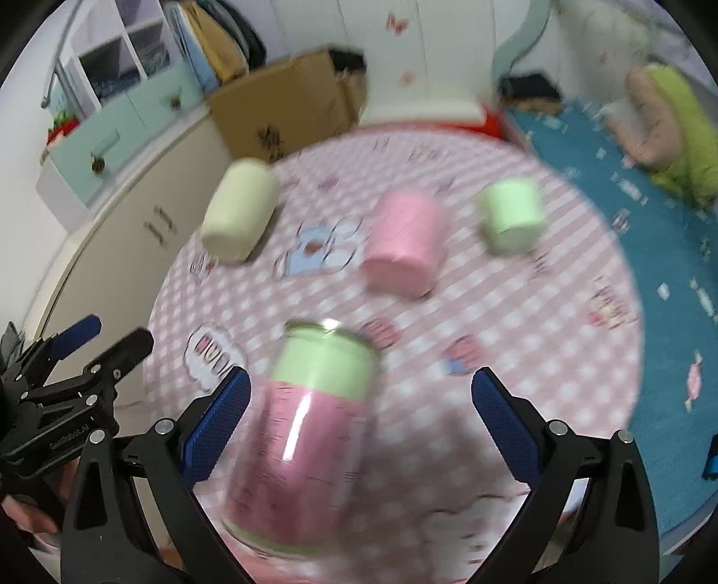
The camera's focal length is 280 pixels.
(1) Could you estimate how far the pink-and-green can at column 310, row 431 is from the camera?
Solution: 11.9 centimeters from the camera.
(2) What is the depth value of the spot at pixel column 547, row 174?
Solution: Roughly 27.6 centimeters from the viewpoint.
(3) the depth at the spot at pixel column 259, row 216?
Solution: Roughly 27.9 centimeters from the viewpoint.
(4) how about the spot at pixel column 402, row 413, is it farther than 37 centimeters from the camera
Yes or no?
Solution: No
